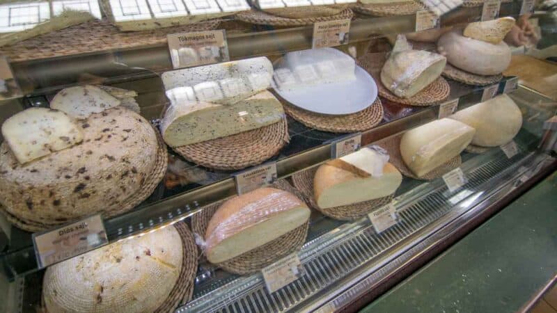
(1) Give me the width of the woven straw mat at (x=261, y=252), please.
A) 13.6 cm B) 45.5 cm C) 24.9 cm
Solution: C
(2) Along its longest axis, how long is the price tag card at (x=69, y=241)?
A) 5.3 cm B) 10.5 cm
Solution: B
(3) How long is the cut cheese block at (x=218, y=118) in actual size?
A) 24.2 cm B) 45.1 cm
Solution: A
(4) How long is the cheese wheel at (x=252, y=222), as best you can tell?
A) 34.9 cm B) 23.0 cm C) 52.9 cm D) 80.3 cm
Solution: B
